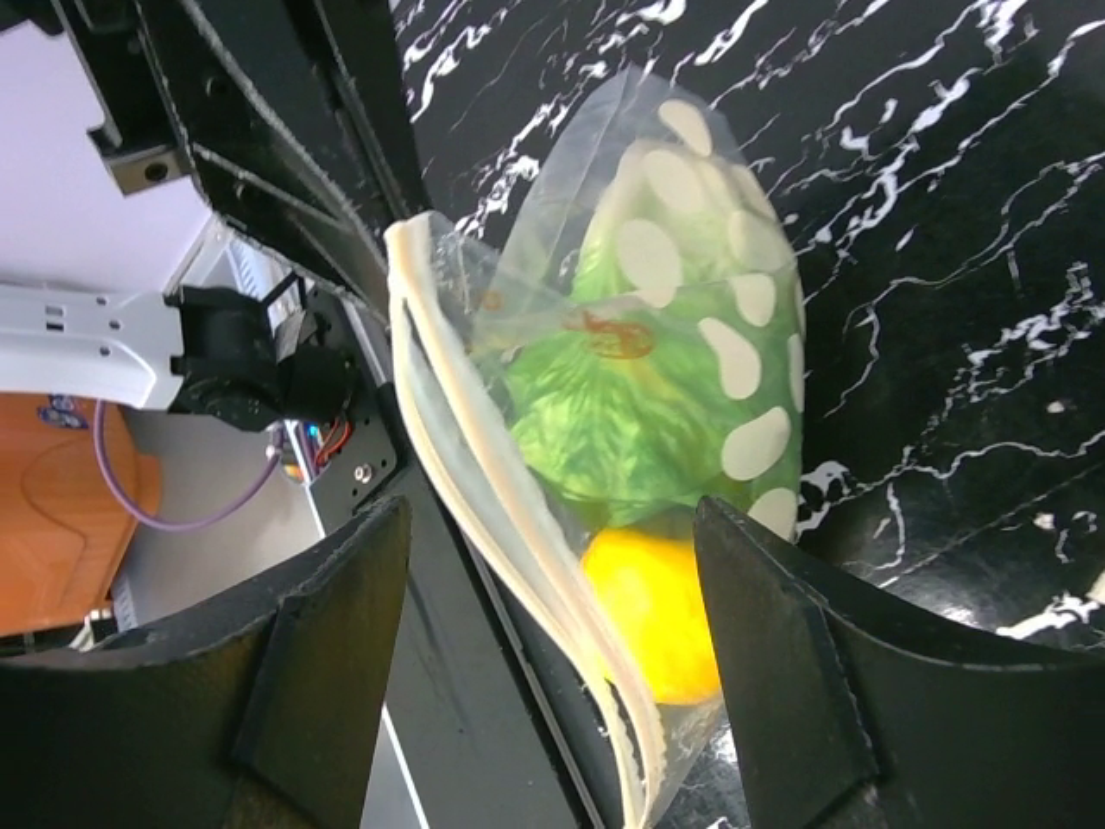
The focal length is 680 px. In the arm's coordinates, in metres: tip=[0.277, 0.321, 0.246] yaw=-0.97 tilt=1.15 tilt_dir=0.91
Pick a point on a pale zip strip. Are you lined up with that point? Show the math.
Pale zip strip: at (439, 468)
Spot straight below the gripper: (820, 526)
Gap right in the image ≈ -0.024 m
Gap up in the image ≈ 0.011 m
Image right, in the arm's axes = (cos(yaw), sin(yaw)) = (cos(-0.97), sin(-0.97)) = (0.565, -0.825)
Image up, in the arm's axes = (-sin(yaw), cos(yaw)) = (0.825, 0.565)
Move = gap right × image right + gap up × image up = -0.024 × (0.565, -0.825) + 0.011 × (0.825, 0.565) = (-0.004, 0.026) m
Target = tip + move = (0.277, 0.321) + (-0.004, 0.026) = (0.273, 0.347) m
Length of the move = √((-0.004)² + 0.026²) = 0.026 m
Lined up (within 0.02 m)? 0.026 ≥ 0.02, so no
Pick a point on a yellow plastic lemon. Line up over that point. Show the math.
Yellow plastic lemon: at (653, 605)
Spot straight below the gripper: (820, 526)
Gap right in the image ≈ -0.031 m
Gap up in the image ≈ -0.030 m
Image right, in the arm's axes = (cos(yaw), sin(yaw)) = (cos(-0.97), sin(-0.97)) = (0.565, -0.825)
Image up, in the arm's axes = (-sin(yaw), cos(yaw)) = (0.825, 0.565)
Move = gap right × image right + gap up × image up = -0.031 × (0.565, -0.825) + (-0.030) × (0.825, 0.565) = (-0.042, 0.009) m
Target = tip + move = (0.277, 0.321) + (-0.042, 0.009) = (0.235, 0.330) m
Length of the move = √((-0.042)² + 0.009²) = 0.043 m
Already lined up (within 0.02 m)? 0.043 ≥ 0.02, so no
